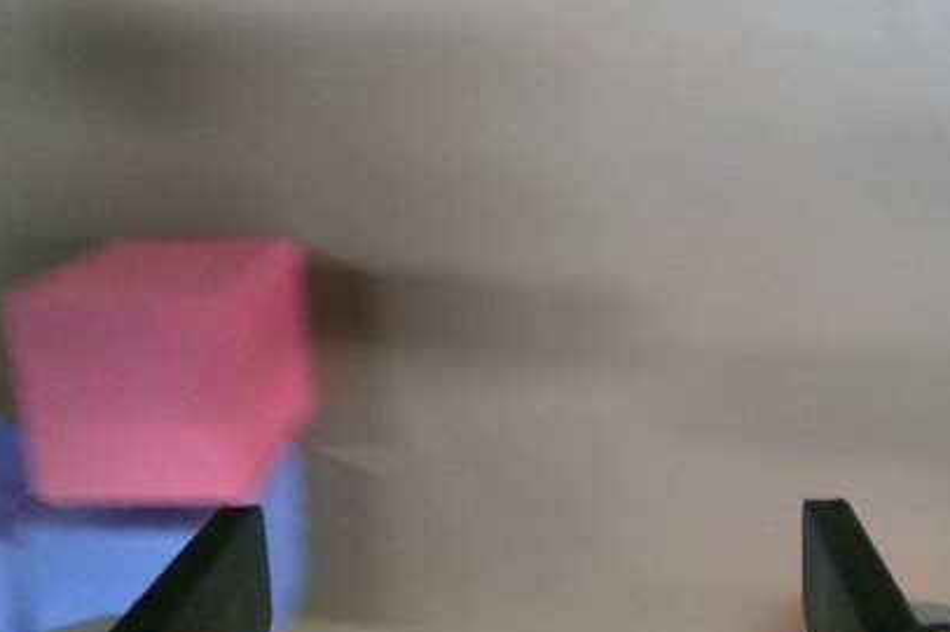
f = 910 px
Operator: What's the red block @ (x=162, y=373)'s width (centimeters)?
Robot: 8.8 centimetres
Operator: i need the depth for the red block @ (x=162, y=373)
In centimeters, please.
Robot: 24.5 centimetres
